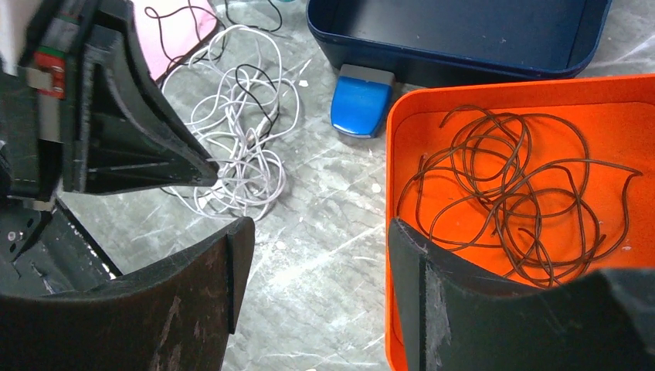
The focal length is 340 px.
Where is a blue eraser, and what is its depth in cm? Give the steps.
Location: (364, 84)
Opposite edges: (354, 136), (368, 68)
Size in pixels = √((368 − 354)² + (136 − 68)²) = 69 px
Physical size ≈ 5.3 cm
Distance = focal length × physical size / size in pixels = 340 × 5.3 / 69 = 26.1 cm
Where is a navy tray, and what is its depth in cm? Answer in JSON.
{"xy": [446, 42], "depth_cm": 26.2}
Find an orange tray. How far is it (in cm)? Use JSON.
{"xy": [605, 104], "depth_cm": 22.9}
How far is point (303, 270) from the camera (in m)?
0.280
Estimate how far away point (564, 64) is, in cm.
23.9
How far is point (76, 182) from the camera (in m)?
0.182
